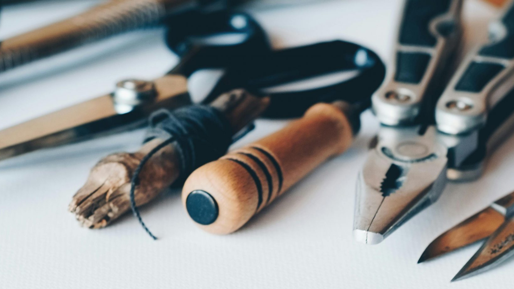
Distance of the stainless steel tool head at 398,180 from the lens?
1) 0.66 m
2) 0.35 m
3) 1.26 m
2
check: width of the stainless steel tool head at 398,180 < 0.04 m?
1) No
2) Yes
2
